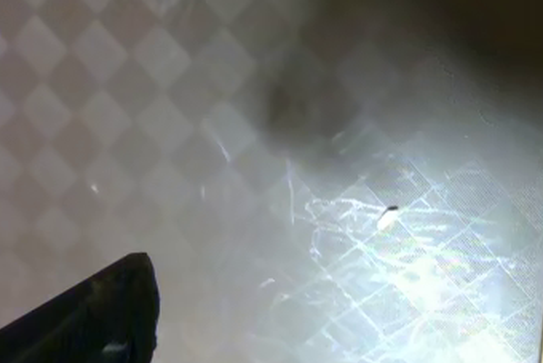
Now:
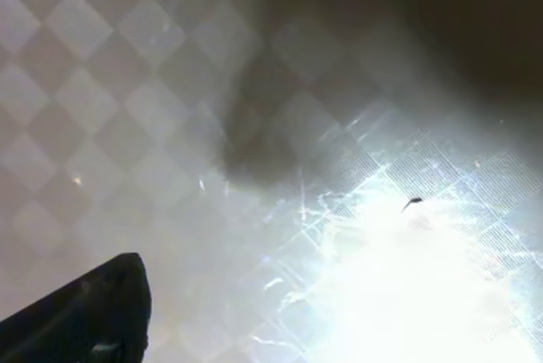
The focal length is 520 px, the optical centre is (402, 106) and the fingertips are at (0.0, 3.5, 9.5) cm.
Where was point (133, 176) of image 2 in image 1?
[143, 185]
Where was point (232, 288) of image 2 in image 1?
[229, 288]
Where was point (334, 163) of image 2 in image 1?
[319, 173]
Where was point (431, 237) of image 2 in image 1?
[407, 242]
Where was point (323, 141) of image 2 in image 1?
[309, 153]
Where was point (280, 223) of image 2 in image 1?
[272, 227]
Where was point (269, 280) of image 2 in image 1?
[262, 280]
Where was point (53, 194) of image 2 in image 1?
[72, 200]
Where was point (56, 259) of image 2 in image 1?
[72, 259]
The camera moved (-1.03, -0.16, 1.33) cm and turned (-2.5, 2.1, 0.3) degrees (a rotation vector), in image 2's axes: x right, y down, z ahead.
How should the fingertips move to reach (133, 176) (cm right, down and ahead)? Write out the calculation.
Match in image 1: (143, 185)
Lens distortion: small
Without the rotation = (143, 185) rotated by (2.5, -2.1, -0.3) degrees = (121, 165)
Parallax in x = 121 - 133 = -12 px
Pixels from centre = 121 - 402 = -281 px
Depth = (focal length * move right - pixels from centre * move ahead) / parallax = (520 * (-1.03) - (-281) * 1.33) / (-12) = (-535.6 - (-373.73)) / (-12) = -161.87 / (-12) = 13.5 cm
Right of the camera = (x - centre x) * depth / focal length = (133 - 402) * 13.5 / 520 = -7.0 cm
Down from the camera = (y - centre y) * depth / focal length = (176 - 106) * 13.5 / 520 = 1.8 cm
Offset = (right, down, depth) - fingertips = (-7.0, 1.8, 13.5) - (0.0, 3.5, 9.5) = (-7.0, -1.7, 4.0) cm
Between the fingers? no
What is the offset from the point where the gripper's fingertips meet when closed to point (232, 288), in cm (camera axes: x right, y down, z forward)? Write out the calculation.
Match in image 1: (229, 288)
Lens distortion: small
Without the rotation = (229, 288) rotated by (2.5, -2.1, -0.3) degrees = (211, 266)
Parallax in y = 266 - 288 = -22 px
Pixels from centre = 266 - 106 = 160 px
Depth = (focal length * move down - pixels from centre * move ahead) / parallax = (520 * (-0.16) - 160 * 1.33) / (-22) = (-83.2 - 212.8) / (-22) = -296 / (-22) = 13.5 cm
Right of the camera = (x - centre x) * depth / focal length = (232 - 402) * 13.5 / 520 = -4.4 cm
Down from the camera = (y - centre y) * depth / focal length = (288 - 106) * 13.5 / 520 = 4.7 cm
Offset = (right, down, depth) - fingertips = (-4.4, 4.7, 13.5) - (0.0, 3.5, 9.5) = (-4.4, 1.2, 4.0) cm
Between the fingers? no
